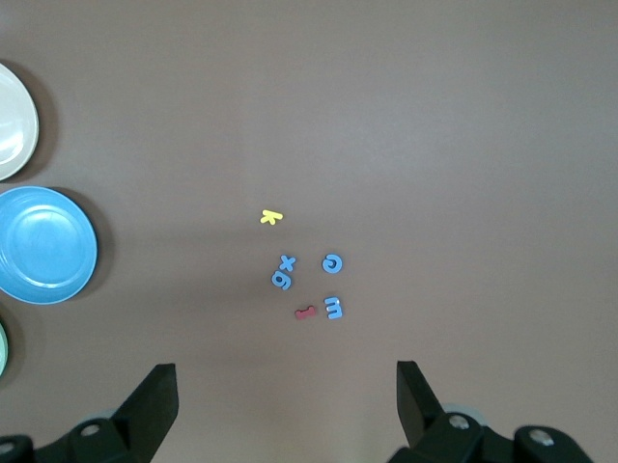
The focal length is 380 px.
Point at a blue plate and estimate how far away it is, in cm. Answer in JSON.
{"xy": [48, 240], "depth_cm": 63.2}
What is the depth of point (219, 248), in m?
0.632
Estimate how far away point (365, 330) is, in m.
0.646
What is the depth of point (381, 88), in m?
0.589
